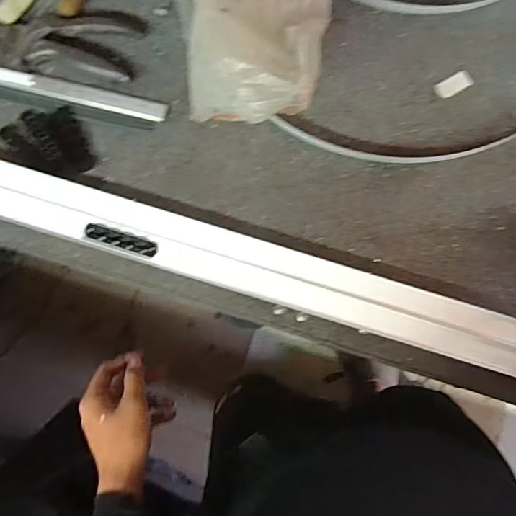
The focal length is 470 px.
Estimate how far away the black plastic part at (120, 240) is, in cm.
50.6
